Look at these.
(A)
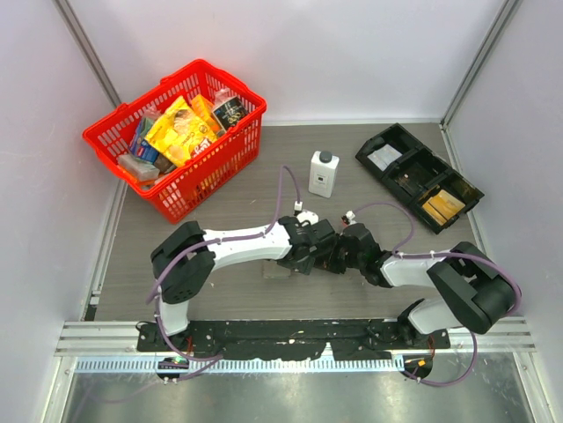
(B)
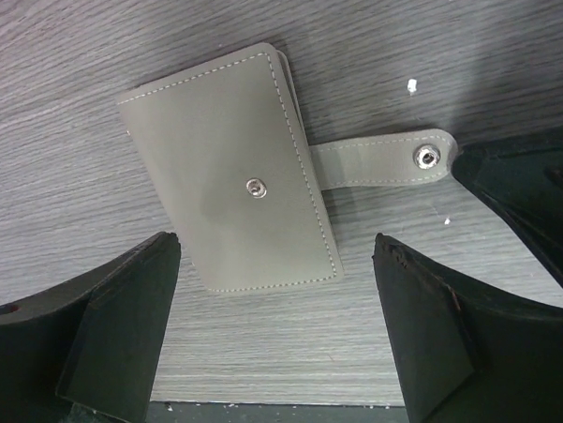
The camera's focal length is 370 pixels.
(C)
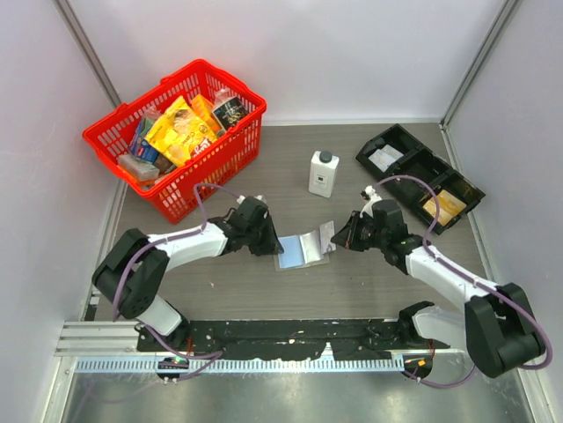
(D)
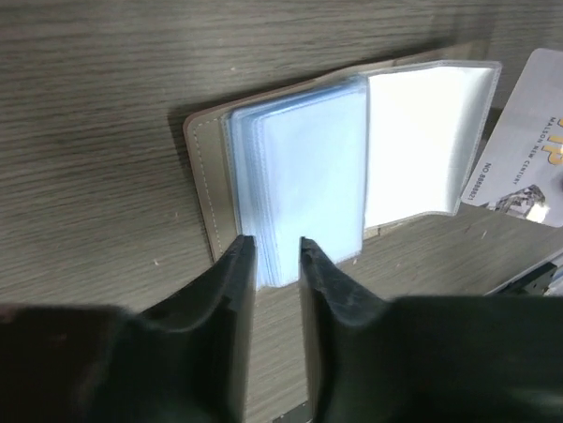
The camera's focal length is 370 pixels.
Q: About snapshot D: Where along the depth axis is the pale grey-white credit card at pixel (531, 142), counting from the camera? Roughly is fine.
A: Around 18 centimeters.
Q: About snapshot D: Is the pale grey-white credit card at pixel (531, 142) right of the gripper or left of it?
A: Right, I think.
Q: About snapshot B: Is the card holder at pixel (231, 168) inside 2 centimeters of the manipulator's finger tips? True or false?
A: False.
